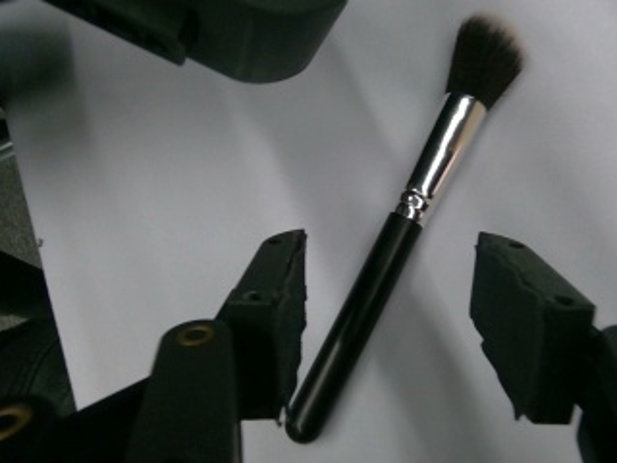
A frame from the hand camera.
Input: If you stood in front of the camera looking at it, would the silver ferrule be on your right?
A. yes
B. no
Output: B
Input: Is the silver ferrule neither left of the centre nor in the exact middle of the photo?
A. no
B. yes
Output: B
